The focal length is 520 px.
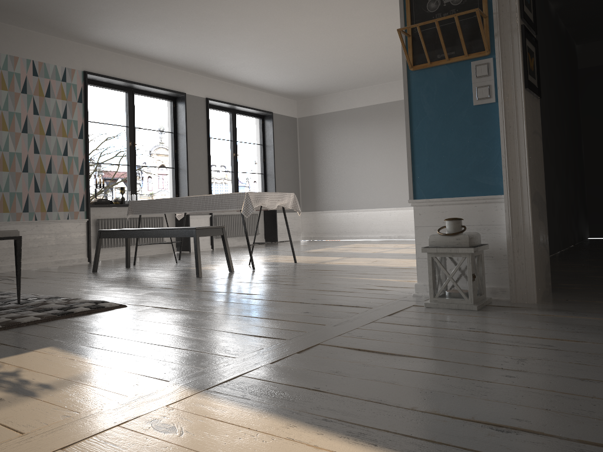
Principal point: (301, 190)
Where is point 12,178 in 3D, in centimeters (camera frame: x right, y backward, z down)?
(-349, -628, -15)

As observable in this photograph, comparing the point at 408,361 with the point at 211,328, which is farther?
the point at 211,328

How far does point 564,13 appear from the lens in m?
6.76

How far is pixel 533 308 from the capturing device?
106 inches

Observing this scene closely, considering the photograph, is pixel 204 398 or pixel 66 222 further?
pixel 66 222

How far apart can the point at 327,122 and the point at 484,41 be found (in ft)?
25.7

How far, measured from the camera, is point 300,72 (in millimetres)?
8990

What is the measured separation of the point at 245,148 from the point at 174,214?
48.4 m

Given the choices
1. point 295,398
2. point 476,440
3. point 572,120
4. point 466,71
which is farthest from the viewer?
point 572,120

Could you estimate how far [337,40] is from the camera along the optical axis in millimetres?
7423

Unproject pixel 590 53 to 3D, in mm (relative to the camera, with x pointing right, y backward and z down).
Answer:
(4445, -8002, -2099)

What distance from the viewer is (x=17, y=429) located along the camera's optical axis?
135cm

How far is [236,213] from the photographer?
389 inches

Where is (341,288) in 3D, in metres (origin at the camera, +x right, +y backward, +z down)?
(0.28, -3.66, 0.69)

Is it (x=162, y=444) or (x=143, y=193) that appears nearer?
(x=162, y=444)

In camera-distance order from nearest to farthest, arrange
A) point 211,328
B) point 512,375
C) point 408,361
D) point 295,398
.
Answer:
point 295,398 → point 512,375 → point 408,361 → point 211,328

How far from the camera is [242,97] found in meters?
9.80

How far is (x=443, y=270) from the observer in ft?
9.19

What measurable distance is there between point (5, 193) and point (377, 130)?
6.45 metres

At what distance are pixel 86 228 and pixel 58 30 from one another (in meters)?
2.58

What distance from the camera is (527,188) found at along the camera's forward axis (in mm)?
2846

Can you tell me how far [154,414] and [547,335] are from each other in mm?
1554

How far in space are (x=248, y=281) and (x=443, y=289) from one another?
195 centimetres
